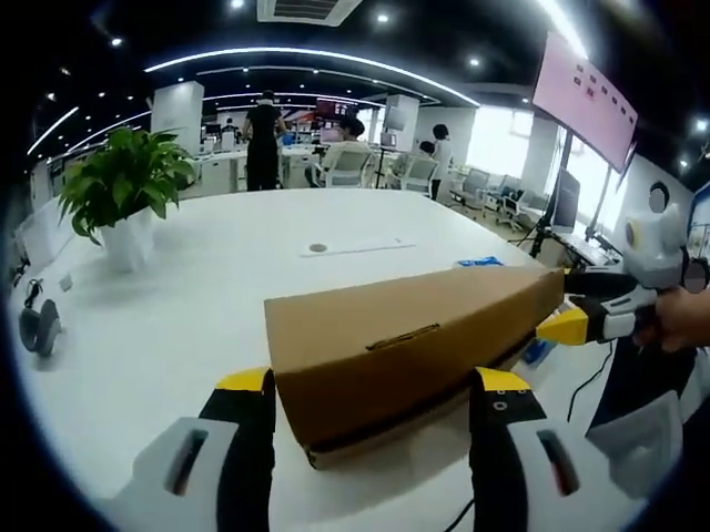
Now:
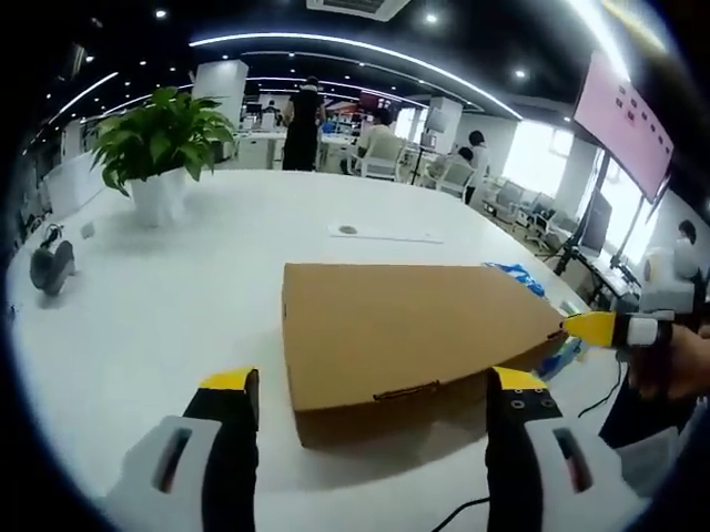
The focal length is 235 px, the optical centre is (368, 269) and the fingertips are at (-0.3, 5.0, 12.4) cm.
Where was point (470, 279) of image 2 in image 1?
[445, 285]
